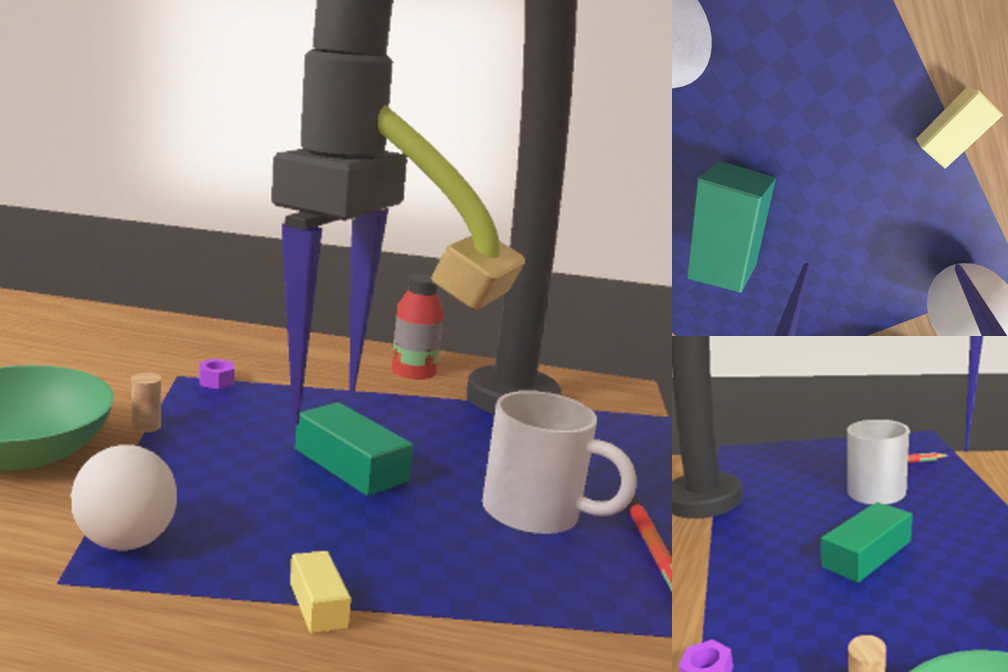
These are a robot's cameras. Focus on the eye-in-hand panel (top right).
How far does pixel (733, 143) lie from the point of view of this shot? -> 214 millimeters
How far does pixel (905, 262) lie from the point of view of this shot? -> 241 millimeters
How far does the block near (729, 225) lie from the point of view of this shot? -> 200 millimeters
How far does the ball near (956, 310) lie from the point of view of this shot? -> 188 millimeters
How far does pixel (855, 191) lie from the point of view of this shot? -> 219 millimeters
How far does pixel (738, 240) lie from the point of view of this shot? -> 204 millimeters
